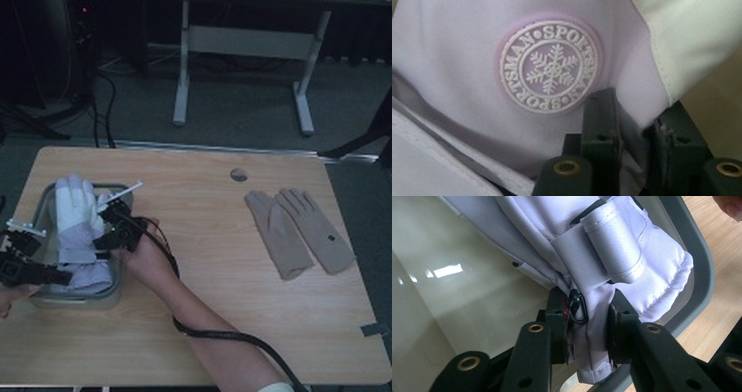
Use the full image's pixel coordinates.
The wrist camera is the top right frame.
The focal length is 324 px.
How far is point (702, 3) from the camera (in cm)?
8.2
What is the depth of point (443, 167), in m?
0.09
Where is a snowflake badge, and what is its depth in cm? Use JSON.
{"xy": [548, 67], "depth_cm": 8.7}
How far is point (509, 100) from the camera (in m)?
0.09
